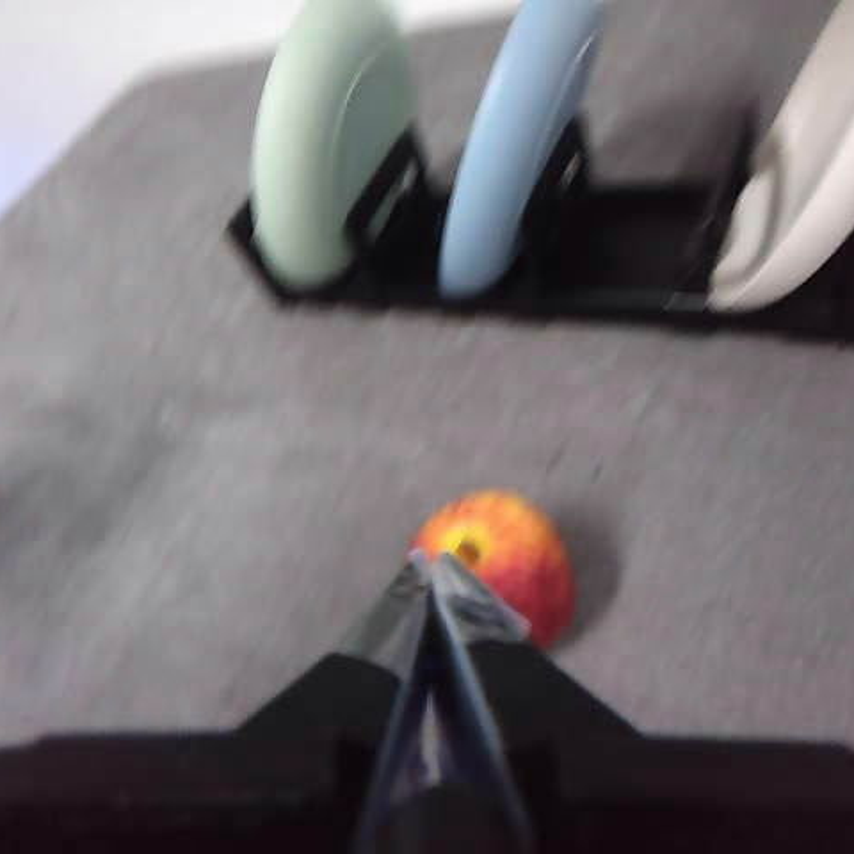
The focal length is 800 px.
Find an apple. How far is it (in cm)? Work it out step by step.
Location: (499, 555)
Endpoints: (447, 505), (575, 606)
Size in the image = sqrt((575 - 447)**2 + (606 - 505)**2) = 163 px
True size ~ 7.2 cm
Depth = focal length * true size / size in the image = 800 * 7.2 / 163 = 35.3 cm
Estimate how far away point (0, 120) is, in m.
1.112
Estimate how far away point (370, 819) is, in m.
0.076
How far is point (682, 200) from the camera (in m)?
0.506
